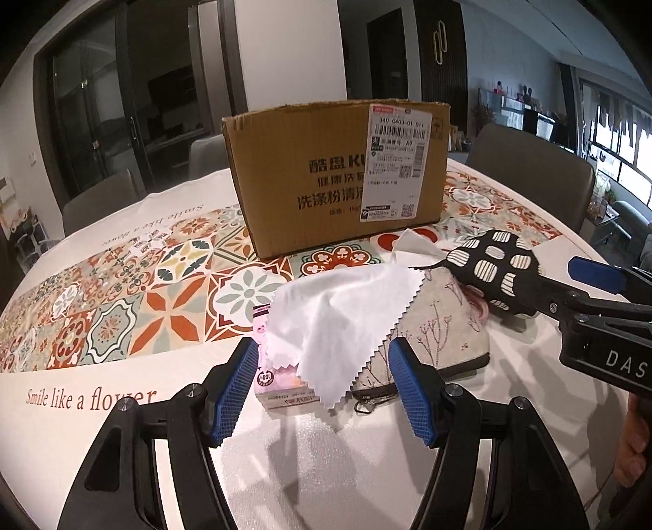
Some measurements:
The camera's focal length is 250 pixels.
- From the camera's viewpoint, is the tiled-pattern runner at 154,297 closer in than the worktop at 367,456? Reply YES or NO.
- NO
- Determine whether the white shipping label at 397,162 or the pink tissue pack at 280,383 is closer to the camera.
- The pink tissue pack is nearer the lens.
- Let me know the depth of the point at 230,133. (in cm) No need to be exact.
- I'd say 17cm.
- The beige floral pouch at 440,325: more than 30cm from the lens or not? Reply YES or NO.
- NO
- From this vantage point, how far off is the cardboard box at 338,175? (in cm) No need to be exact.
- I'd estimate 22cm.
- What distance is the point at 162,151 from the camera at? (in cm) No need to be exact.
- I'd estimate 251cm.
